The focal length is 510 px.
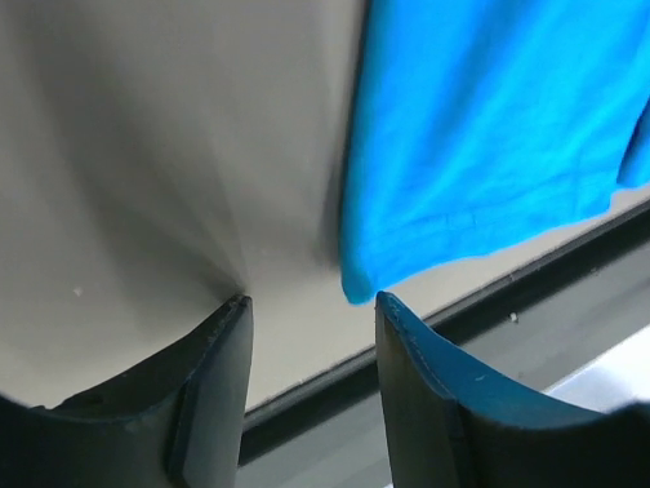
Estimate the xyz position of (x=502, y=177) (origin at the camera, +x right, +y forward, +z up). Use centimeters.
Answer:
(5.6, 16.1, 2.1)

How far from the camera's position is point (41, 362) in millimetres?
126

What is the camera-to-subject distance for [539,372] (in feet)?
1.03

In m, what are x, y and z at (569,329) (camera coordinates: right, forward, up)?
(0.141, 0.295, -0.050)

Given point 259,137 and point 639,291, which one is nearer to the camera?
point 259,137

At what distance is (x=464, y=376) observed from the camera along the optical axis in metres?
0.09

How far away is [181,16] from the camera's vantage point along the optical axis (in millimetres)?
90

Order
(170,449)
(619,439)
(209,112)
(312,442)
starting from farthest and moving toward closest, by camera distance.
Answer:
(312,442) → (209,112) → (170,449) → (619,439)

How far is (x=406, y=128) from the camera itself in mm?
129

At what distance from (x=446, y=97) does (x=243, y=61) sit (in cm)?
5.4

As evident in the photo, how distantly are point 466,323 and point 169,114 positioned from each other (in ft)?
0.61

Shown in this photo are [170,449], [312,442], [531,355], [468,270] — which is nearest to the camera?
[170,449]

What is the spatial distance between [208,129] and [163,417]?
0.06m

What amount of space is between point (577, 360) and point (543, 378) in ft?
0.10

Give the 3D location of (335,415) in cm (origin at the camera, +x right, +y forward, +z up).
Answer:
(0.5, 22.7, -7.7)

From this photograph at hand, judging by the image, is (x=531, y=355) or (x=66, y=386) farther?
(x=531, y=355)

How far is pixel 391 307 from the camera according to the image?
0.425 ft

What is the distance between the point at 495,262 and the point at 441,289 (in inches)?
1.08

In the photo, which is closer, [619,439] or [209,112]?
[619,439]

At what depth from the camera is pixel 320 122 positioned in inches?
4.74

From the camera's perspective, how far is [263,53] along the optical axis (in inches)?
4.02

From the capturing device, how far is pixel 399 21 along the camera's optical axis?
0.11 metres
